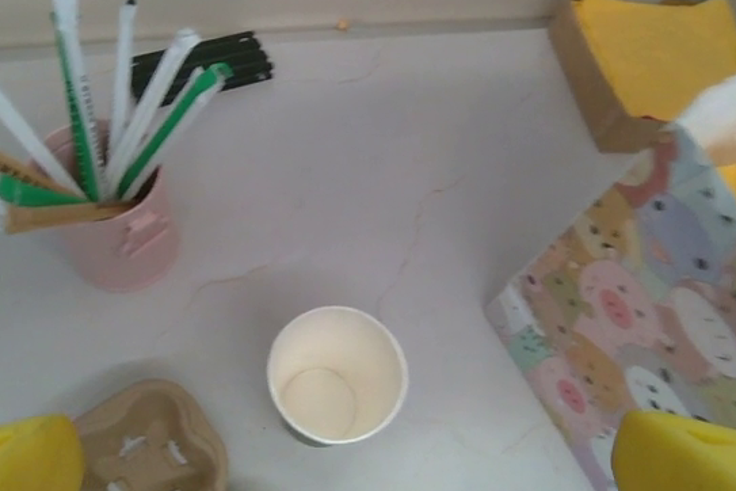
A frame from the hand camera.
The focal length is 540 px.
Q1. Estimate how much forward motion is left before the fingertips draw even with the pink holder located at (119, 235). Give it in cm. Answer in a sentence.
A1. The remaining forward travel before the fingers are even with the pink holder located at (119, 235) is 27.0 centimeters.

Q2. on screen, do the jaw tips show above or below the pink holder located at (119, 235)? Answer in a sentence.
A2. The jaw tips appear below the pink holder located at (119, 235) in the photo.

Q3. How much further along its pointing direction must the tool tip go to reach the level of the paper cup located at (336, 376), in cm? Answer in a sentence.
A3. The approach depth from the fingertips to the paper cup located at (336, 376) is about 27.9 centimeters.

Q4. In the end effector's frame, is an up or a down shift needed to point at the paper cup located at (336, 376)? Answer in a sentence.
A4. In the gripper's frame, the vertical direction toward the paper cup located at (336, 376) is down.

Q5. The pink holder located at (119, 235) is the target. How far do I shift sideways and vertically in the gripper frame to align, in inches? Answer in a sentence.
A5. In the gripper's own frame, pointing the fingers straight at the pink holder located at (119, 235) calls for a shift of 6.2 inches to the left and 3.4 inches down.

